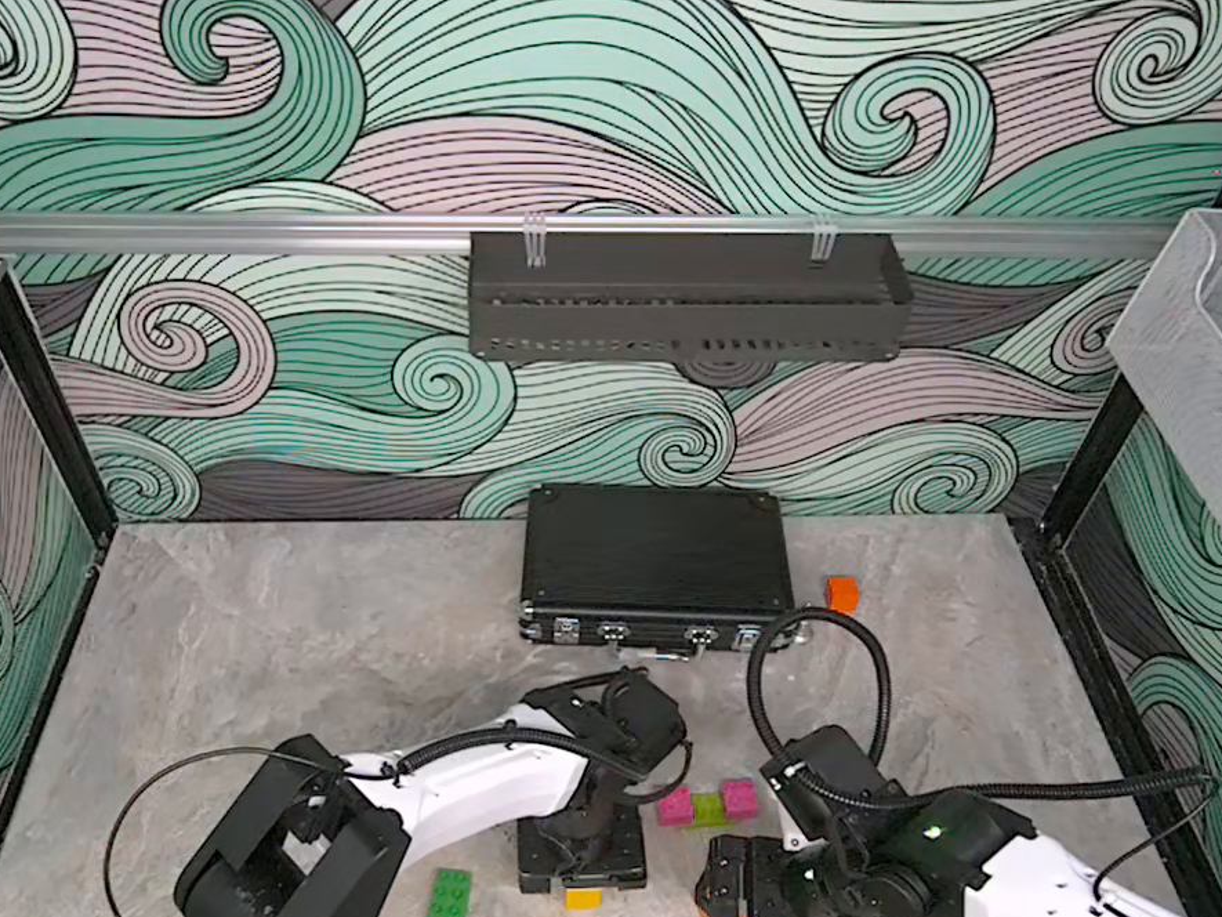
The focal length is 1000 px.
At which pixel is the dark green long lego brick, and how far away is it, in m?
(452, 899), 0.910 m
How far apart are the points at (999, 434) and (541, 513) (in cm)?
54.8
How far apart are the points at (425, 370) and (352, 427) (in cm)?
12.8
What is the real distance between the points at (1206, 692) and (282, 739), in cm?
94.7
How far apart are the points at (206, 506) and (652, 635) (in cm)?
59.4
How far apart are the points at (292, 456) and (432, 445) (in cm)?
19.0
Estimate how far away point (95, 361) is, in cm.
110.7
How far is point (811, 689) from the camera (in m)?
1.082
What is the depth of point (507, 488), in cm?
123.9
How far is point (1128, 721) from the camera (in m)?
1.118
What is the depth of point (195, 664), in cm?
110.1
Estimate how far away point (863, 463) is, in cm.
122.0
